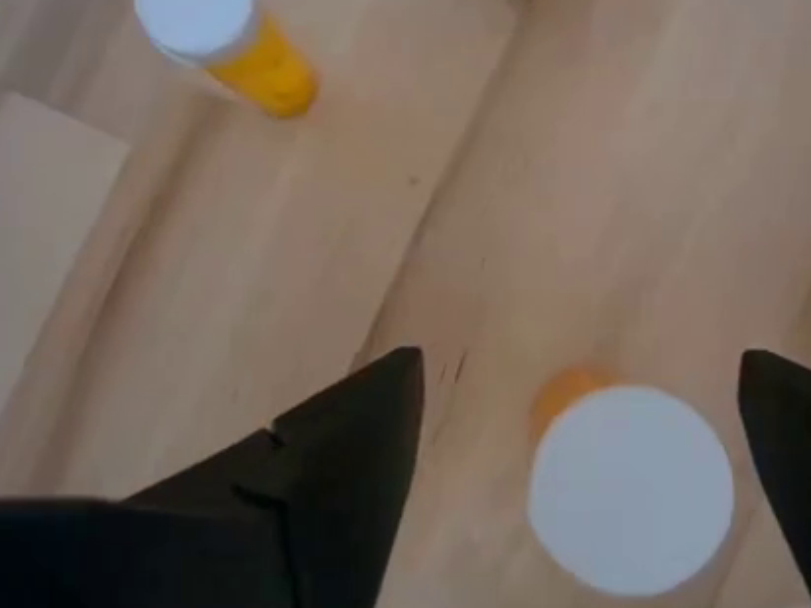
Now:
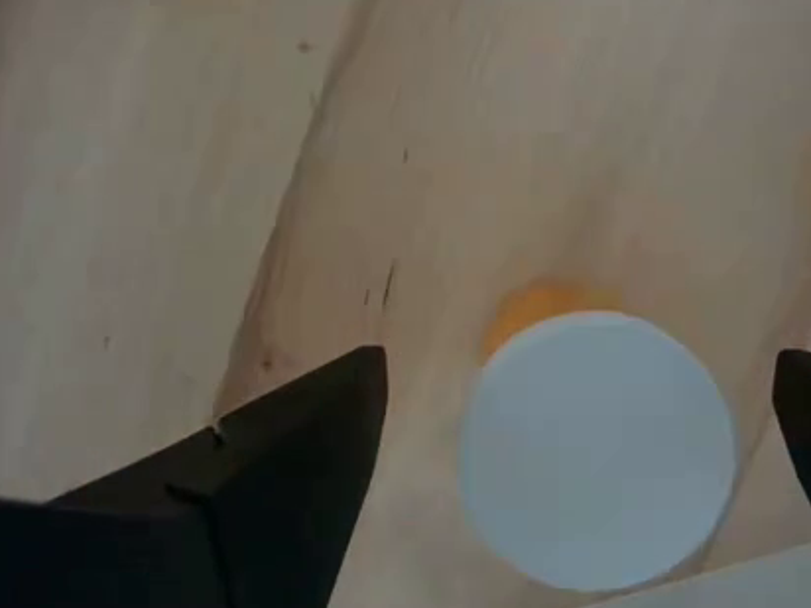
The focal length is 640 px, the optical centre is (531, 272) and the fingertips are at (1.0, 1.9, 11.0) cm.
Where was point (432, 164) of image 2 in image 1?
[502, 270]
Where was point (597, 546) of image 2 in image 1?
[629, 555]
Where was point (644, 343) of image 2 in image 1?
[666, 405]
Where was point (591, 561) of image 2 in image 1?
[625, 568]
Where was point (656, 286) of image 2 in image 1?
[669, 374]
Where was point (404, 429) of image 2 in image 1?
[464, 482]
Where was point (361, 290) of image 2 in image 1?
[439, 365]
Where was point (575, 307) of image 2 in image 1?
[611, 384]
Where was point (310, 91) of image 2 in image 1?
[415, 211]
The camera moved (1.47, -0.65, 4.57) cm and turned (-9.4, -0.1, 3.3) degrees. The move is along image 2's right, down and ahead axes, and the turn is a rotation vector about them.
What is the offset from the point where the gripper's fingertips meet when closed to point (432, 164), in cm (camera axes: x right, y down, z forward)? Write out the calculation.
Same point in image 1: (502, 270)
Lens distortion: small
Without the rotation = (502, 270) rotated by (9.4, 0.1, -3.3) degrees = (500, 166)
Disparity in x = 500 - 432 = 68 px
Pixels from centre = 500 - 531 = -31 px
Depth = (focal length * move right - pixels from centre * move ahead) / disparity = (640 * 1.47 - (-31) * 4.57) / 68 = (940.8 - (-141.67)) / 68 = 1082.47 / 68 = 15.9 cm
Right of the camera = (x - centre x) * depth / focal length = (432 - 531) * 15.9 / 640 = -2.5 cm
Down from the camera = (y - centre y) * depth / focal length = (164 - 272) * 15.9 / 640 = -2.7 cm
Offset = (right, down, depth) - fingertips = (-2.5, -2.7, 15.9) - (1.0, 1.9, 11.0) = (-3.5, -4.6, 4.9) cm
If I closed now, would that point be between the fingertips? no
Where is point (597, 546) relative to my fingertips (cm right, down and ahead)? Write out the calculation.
Same point in image 1: (629, 555)
Lens distortion: small
Without the rotation = (629, 555) rotated by (9.4, 0.1, -3.3) degrees = (637, 431)
Disparity in y = 431 - 546 = -115 px
Pixels from centre = 431 - 272 = 159 px
Depth = (focal length * move down - pixels from centre * move ahead) / disparity = (640 * (-0.65) - 159 * 4.57) / (-115) = (-416 - 726.63) / (-115) = -1142.63 / (-115) = 9.9 cm
Right of the camera = (x - centre x) * depth / focal length = (597 - 531) * 9.9 / 640 = 1.0 cm
Down from the camera = (y - centre y) * depth / focal length = (546 - 272) * 9.9 / 640 = 4.2 cm
Offset = (right, down, depth) - fingertips = (1.0, 4.2, 9.9) - (1.0, 1.9, 11.0) = (0.0, 2.3, -1.1) cm
If I closed now, would that point be between the fingertips? no
